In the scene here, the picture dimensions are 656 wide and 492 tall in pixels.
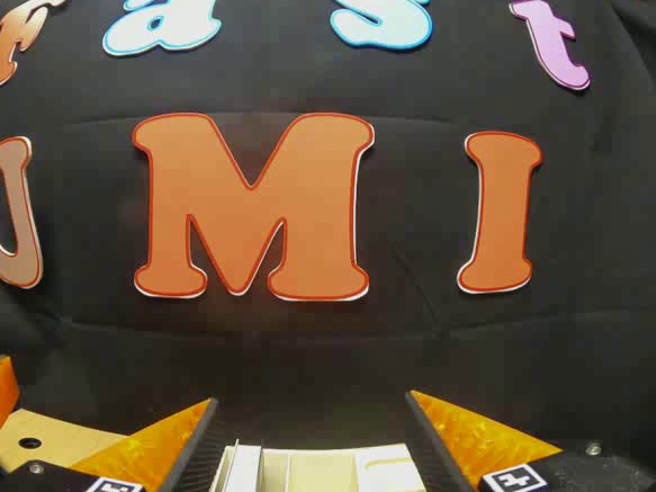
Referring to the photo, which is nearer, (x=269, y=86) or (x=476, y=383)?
(x=269, y=86)

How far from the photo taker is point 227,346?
1.818 feet

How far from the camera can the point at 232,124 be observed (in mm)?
513

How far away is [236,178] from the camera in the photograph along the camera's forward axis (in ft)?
1.674

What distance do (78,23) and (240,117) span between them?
466mm

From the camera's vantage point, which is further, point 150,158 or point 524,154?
point 524,154

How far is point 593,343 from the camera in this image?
0.643 meters

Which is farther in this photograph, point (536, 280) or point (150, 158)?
point (536, 280)

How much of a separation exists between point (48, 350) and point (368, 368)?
607mm

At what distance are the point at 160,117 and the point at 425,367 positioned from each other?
2.139ft

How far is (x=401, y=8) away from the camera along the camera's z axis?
22.05 inches

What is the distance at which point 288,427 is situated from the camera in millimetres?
599

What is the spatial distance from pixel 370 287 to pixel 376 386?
212 mm

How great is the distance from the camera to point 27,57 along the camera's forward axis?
44.6 cm

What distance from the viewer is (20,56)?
44.0 cm

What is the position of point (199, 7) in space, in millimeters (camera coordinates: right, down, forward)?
(-231, -514, 515)

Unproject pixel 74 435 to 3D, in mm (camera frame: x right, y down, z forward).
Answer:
(-526, 465, 531)

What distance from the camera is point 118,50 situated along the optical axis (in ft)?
1.616

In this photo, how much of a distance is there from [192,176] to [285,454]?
1.492ft

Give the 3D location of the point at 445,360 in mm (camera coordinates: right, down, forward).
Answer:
(212, 232, 600)

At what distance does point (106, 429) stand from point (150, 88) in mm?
774
